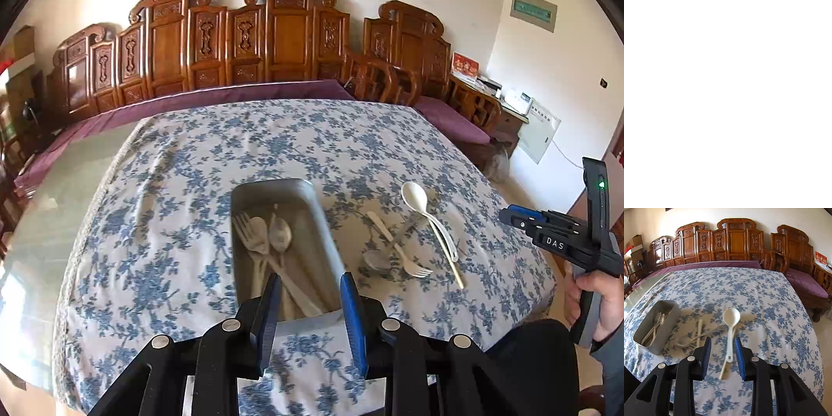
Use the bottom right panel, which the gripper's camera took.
What's the depth to the white ladle spoon seen at (731, 320) in centimeters? Use a full sentence.
Looking through the camera, the white ladle spoon seen at (731, 320) is about 31.7 centimetres away.
Compare the floral cloth seen at (739, 291) with the metal spoon seen at (682, 341): which one is closer to the camera? Use a full sentence.
From the camera's viewpoint, the closer of the floral cloth seen at (739, 291) and the metal spoon seen at (682, 341) is the metal spoon.
Which has more distance from the camera: the point at (650, 300) or the point at (718, 310)? Use a full sentence.
As for the point at (718, 310) and the point at (650, 300), the farther away is the point at (650, 300).
From where this photo was taken, how far away is the grey metal bin seen at (643, 334) in centimeters? Use a full sentence.
The estimated depth of the grey metal bin seen at (643, 334) from the camera is 26.6 centimetres.
How big is the depth gap between the point at (659, 312) and the point at (653, 346) in centimeters? Use a full sentence.
The point at (659, 312) sits deeper in the scene than the point at (653, 346), by 12.4 centimetres.
What is the Euclidean distance between the white ladle spoon seen at (731, 320) and the metal spoon seen at (682, 341) in centimeters? Use a full sentence.
The direct distance between the white ladle spoon seen at (731, 320) and the metal spoon seen at (682, 341) works out to 17.0 centimetres.
How far away from the viewer does the point at (722, 249) sit in centimeters? Use a full sentence.
The distance from the camera to the point at (722, 249) is 115.4 centimetres.
Has the point at (745, 297) got more than 20 centimetres of space between it and the camera? Reply YES or NO.
YES.
